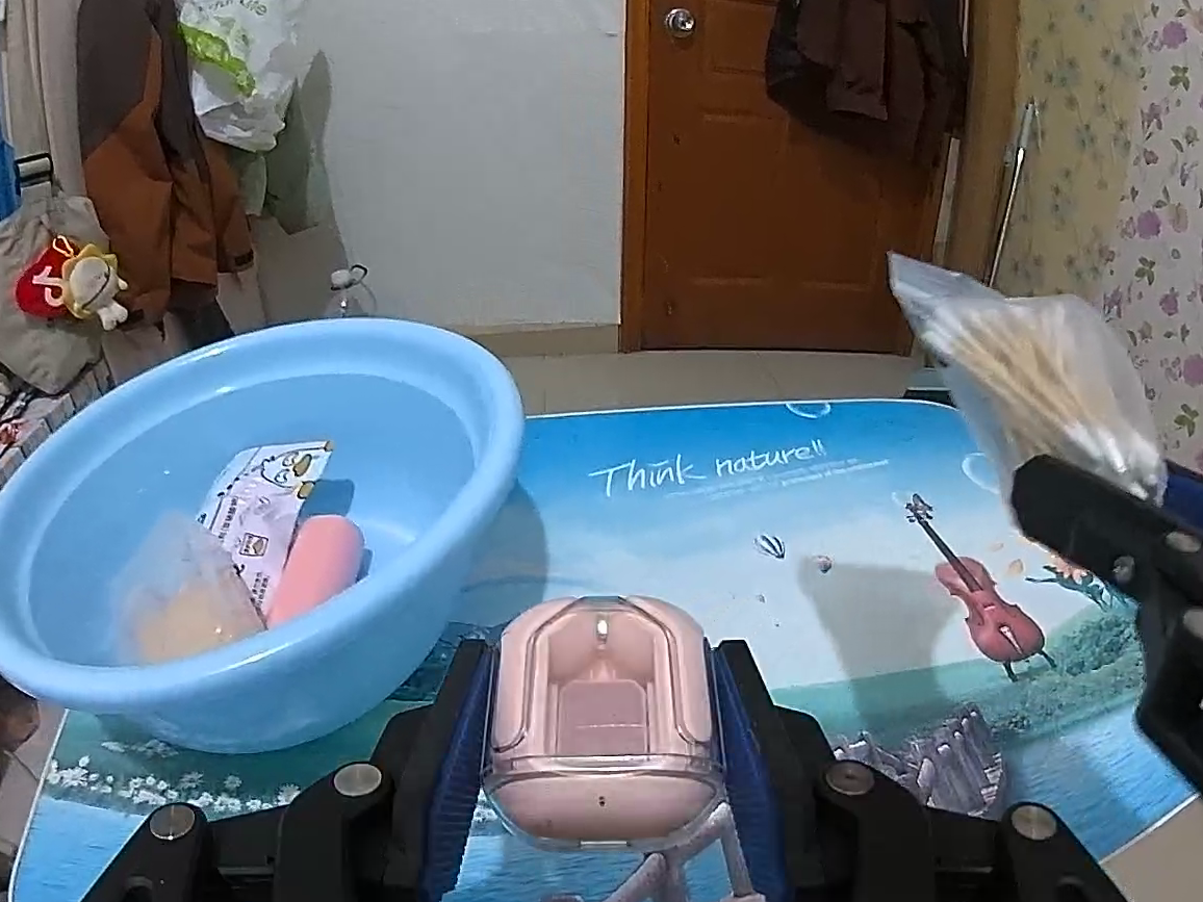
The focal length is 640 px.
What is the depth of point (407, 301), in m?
1.629
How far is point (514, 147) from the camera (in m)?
1.404
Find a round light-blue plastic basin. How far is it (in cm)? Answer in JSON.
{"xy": [419, 410], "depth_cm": 31.4}
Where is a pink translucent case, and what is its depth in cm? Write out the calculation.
Position in the image: (604, 739)
Edges: (491, 723), (713, 723)
Apparent span = 713 − 491 = 222 px
True span ≈ 3.7 cm
Depth = focal length × true span / apparent span = 640 × 3.7 / 222 = 10.7 cm
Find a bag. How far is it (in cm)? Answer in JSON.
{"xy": [239, 20], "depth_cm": 74.4}
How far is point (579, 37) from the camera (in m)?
1.243
